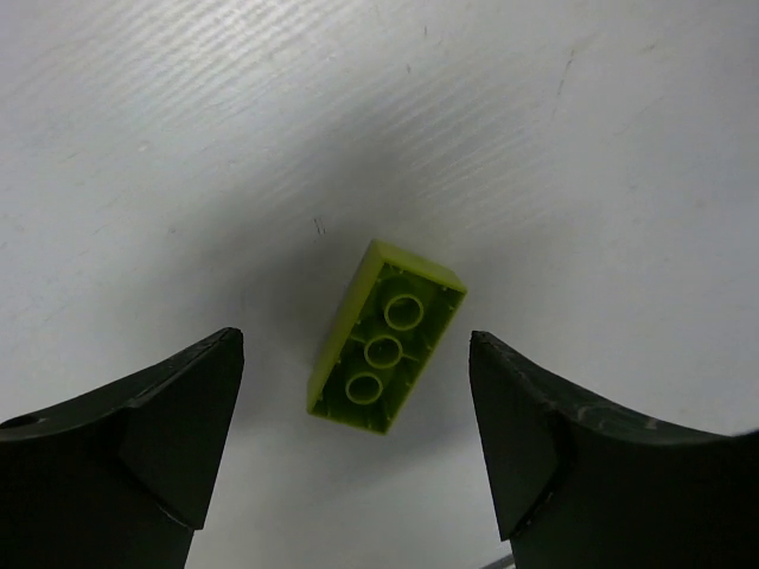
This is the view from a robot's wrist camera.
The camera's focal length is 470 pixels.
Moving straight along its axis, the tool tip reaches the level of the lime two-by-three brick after 0.6 inches.
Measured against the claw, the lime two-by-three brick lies right.
